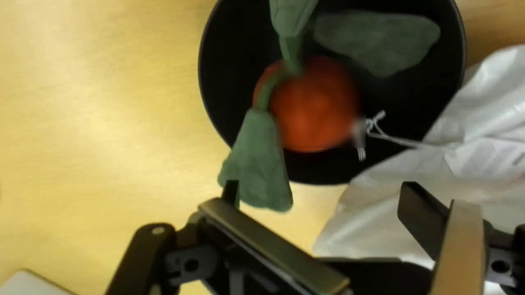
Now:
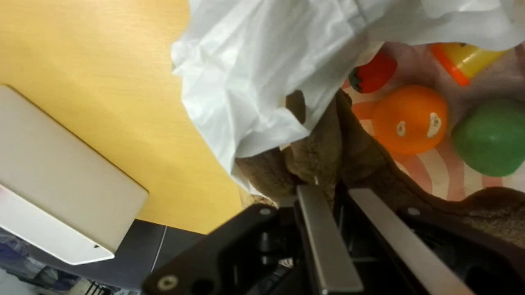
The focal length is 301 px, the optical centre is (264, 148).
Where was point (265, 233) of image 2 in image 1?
on the gripper
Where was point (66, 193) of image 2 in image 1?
out of view
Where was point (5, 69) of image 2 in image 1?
[27, 255]
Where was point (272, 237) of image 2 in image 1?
on the gripper
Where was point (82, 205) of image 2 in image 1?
out of view
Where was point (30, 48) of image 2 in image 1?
[51, 233]
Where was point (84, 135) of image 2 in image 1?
out of view
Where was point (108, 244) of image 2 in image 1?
out of view
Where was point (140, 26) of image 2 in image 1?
[161, 197]
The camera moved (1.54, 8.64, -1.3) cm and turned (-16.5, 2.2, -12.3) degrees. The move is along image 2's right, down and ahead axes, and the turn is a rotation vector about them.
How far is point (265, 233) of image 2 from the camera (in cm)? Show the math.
Match in image 1: it moves with the camera, so can't triangulate
Estimated depth ≈ 11.0 cm
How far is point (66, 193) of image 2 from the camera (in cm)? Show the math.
Match in image 1: out of view, so can't triangulate
Estimated depth ≈ 61.2 cm
